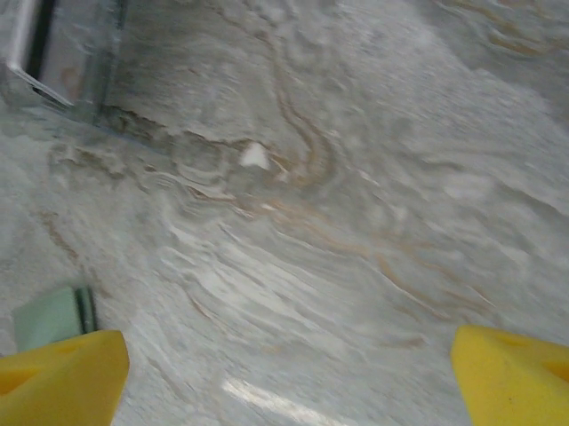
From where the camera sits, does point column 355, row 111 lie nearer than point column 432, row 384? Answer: No
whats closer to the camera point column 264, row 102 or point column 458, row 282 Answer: Point column 458, row 282
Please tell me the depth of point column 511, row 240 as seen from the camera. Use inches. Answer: Roughly 6.9 inches
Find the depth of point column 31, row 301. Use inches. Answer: Roughly 11.3 inches
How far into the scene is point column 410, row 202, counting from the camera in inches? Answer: Roughly 7.8 inches
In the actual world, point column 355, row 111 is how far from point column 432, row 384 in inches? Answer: Roughly 6.4 inches
